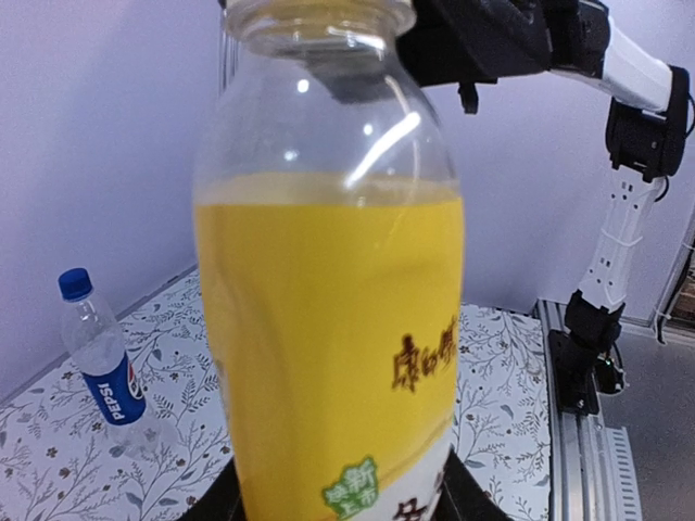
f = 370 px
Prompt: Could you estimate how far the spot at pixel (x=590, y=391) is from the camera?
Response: about 46.0 centimetres

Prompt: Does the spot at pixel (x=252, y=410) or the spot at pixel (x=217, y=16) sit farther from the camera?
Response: the spot at pixel (x=217, y=16)

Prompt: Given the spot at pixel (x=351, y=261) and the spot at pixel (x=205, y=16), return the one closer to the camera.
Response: the spot at pixel (x=351, y=261)

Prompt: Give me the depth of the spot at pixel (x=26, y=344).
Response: about 41.9 centimetres

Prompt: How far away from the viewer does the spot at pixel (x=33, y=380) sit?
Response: about 41.0 centimetres

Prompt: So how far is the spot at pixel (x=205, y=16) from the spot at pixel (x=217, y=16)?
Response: about 4.2 centimetres

